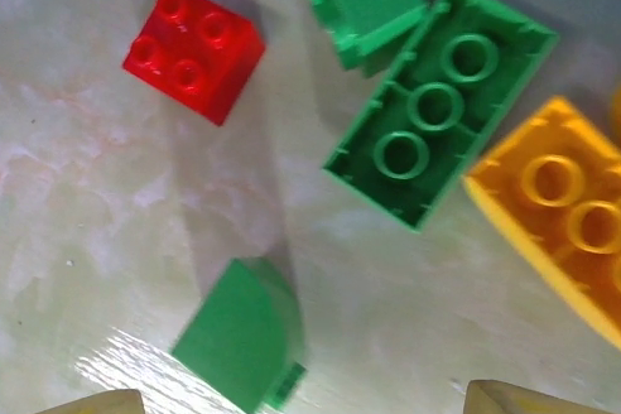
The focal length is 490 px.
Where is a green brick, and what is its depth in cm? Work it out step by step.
Position in the image: (466, 63)
Endpoints: (371, 199), (505, 7)
Size in pixels = sqrt((505 - 371)^2 + (199 - 7)^2) = 234 px
Physical size ≈ 6.2 cm
Distance = focal length * physical size / size in pixels = 490 * 6.2 / 234 = 13.0 cm
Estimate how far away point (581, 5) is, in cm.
14.8
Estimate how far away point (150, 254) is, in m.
0.17
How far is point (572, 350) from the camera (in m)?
0.14
